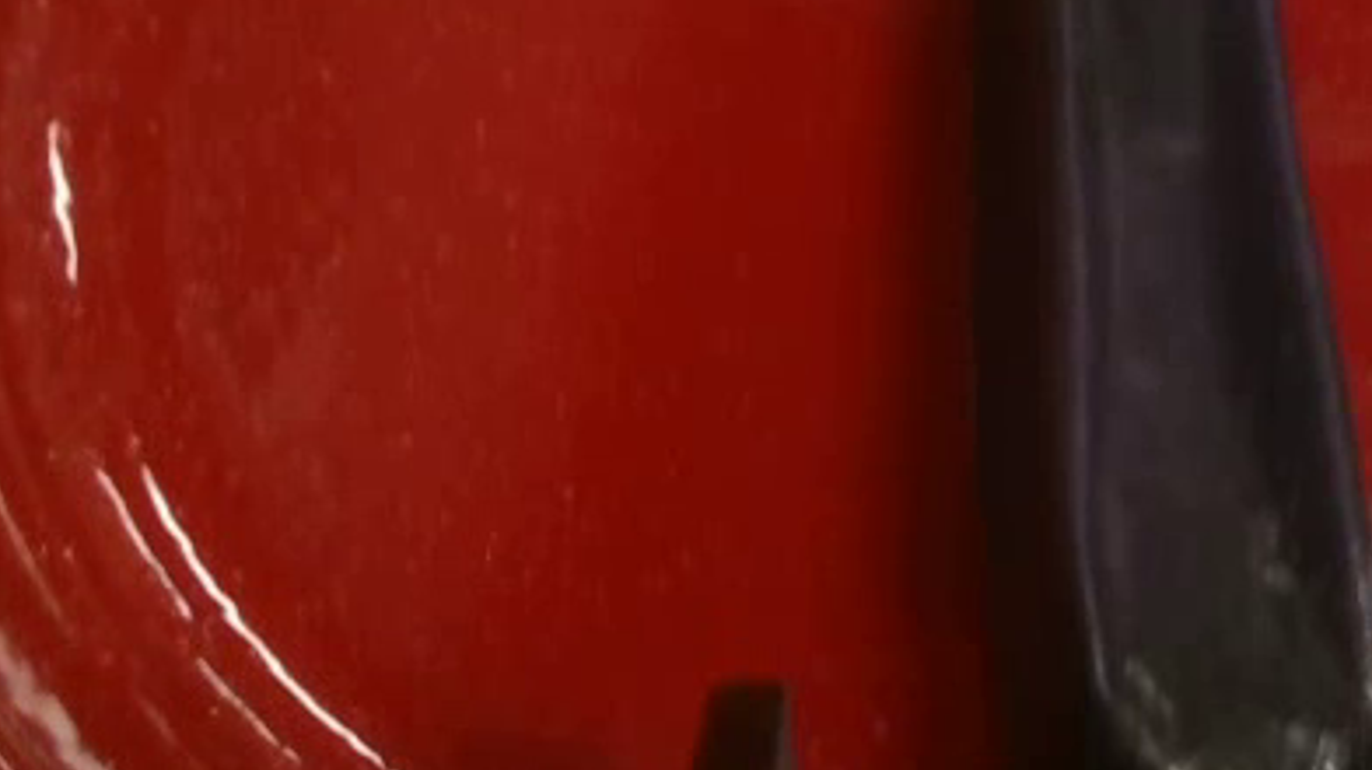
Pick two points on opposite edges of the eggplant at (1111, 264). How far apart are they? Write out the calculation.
Physical span ≈ 4.0 cm
Opposite edges: (977, 278), (1315, 243)
Apparent span = √((1315 − 977)² + (278 − 243)²) = 340 px
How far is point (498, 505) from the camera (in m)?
0.247
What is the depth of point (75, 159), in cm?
24.6
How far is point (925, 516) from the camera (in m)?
0.252
